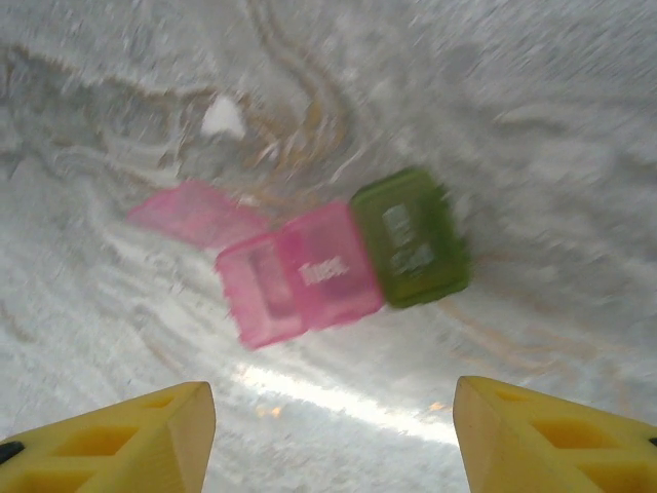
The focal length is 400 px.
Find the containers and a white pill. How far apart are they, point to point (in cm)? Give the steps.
Containers: pixel (345, 266), depth ≈ 13.3 cm
White pill: pixel (223, 118), depth ≈ 17.1 cm
Gap in the image plane ≈ 8.0 cm
Depth gap = 17.1 - 13.3 = 3.8 cm
Straight-line distance = √(gap in the image plane² + depth gap²) = √(8.0² + 3.8²) = 8.9 cm
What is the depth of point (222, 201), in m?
0.174
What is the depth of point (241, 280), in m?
0.148
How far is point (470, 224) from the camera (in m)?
0.142
